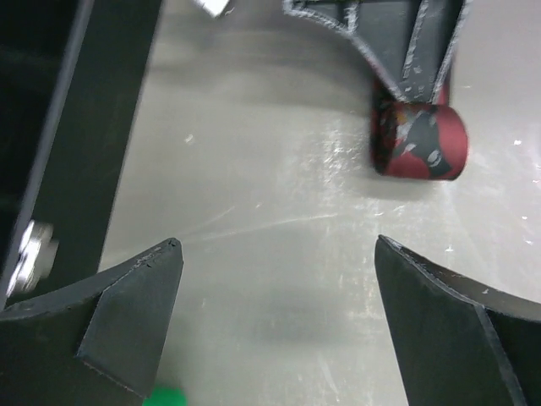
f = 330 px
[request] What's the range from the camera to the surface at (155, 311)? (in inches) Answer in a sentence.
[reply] The surface at (155, 311) lies at roughly 4.7 in from the camera.
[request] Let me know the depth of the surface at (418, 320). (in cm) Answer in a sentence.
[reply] Measured from the camera, the surface at (418, 320) is 10.1 cm away.
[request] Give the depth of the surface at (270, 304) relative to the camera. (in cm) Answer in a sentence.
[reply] The surface at (270, 304) appears at a camera distance of 22.5 cm.
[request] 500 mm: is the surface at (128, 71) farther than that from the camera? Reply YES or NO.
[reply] NO
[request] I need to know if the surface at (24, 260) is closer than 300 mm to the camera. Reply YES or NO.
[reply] YES
